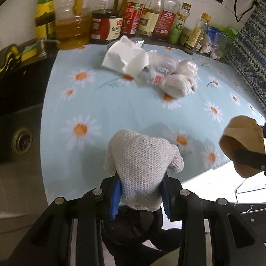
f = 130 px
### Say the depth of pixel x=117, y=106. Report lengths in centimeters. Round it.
23 cm, roughly.

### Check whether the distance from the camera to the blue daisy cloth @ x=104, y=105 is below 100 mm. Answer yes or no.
no

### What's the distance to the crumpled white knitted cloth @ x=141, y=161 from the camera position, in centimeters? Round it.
Its depth is about 9 cm.

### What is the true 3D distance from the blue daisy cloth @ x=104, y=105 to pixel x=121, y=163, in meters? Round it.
That's roughly 0.15 m.

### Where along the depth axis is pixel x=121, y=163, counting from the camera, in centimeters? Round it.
I'd estimate 10 cm.

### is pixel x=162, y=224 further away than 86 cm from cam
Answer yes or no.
no

